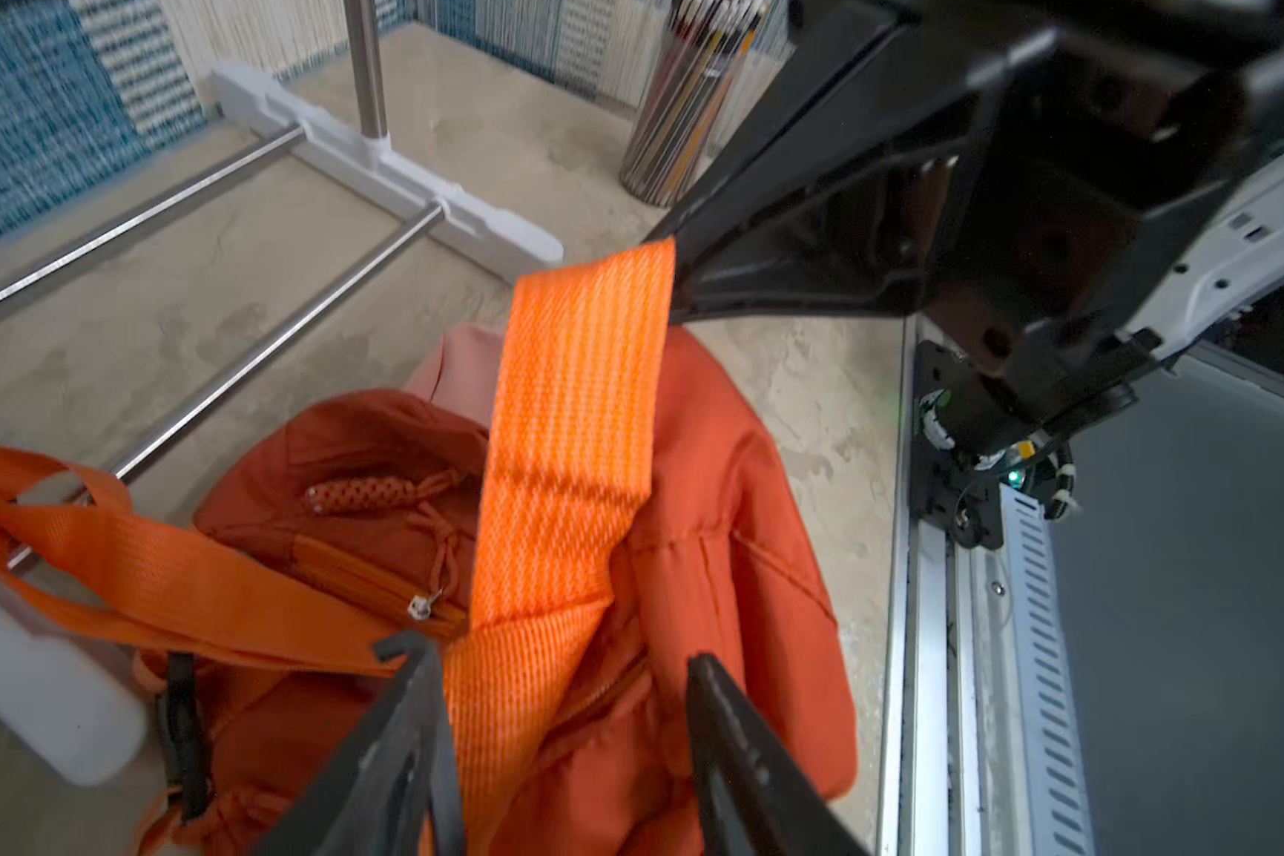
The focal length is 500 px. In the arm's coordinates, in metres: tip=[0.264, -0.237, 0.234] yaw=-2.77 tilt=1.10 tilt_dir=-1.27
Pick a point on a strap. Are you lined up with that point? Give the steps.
Strap: at (188, 594)
Spot straight below the gripper: (558, 691)
Gap right in the image ≈ -0.157 m
Gap up in the image ≈ 0.052 m
Image right, in the arm's axes = (cos(yaw), sin(yaw)) = (cos(-2.77), sin(-2.77)) = (-0.932, -0.363)
Image up, in the arm's axes = (-sin(yaw), cos(yaw)) = (0.363, -0.932)
Move = gap right × image right + gap up × image up = -0.157 × (-0.932, -0.363) + 0.052 × (0.363, -0.932) = (0.165, 0.009) m
New position = tip + move = (0.264, -0.237) + (0.165, 0.009) = (0.429, -0.228) m
Length of the move = √(0.165² + 0.009²) = 0.165 m
Lined up (within 0.02 m)? 0.165 ≥ 0.02, so no
